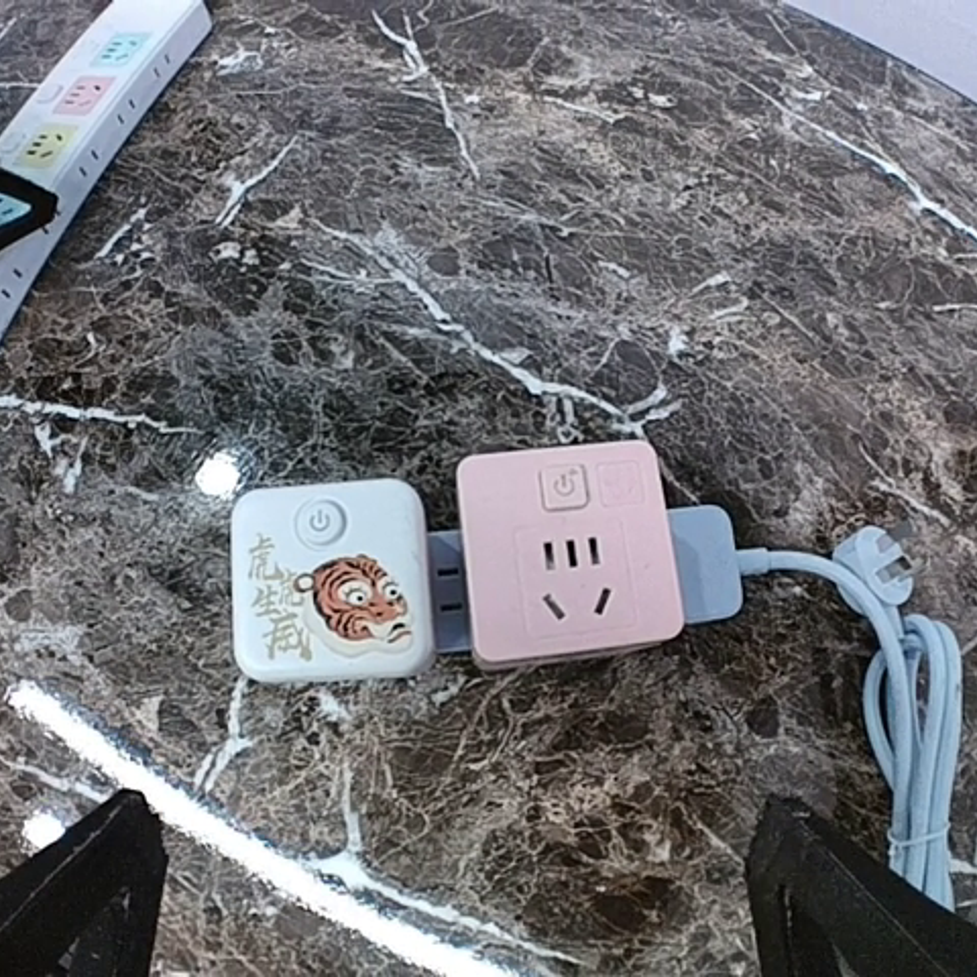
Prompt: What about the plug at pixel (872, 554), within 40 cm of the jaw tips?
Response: Yes

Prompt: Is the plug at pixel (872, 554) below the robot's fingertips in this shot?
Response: No.

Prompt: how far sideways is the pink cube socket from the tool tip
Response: 3.0 cm to the right to line up with the pink cube socket.

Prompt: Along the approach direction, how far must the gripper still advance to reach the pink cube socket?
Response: 10.3 cm along the approach axis.

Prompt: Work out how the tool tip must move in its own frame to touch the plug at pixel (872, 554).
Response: The TCP reaches the plug at pixel (872, 554) after a tool-frame translation of 16.8 cm to the right, 4.4 cm down and 15.3 cm forward.

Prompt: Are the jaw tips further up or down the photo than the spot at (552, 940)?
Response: The jaw tips are further up in the photo.

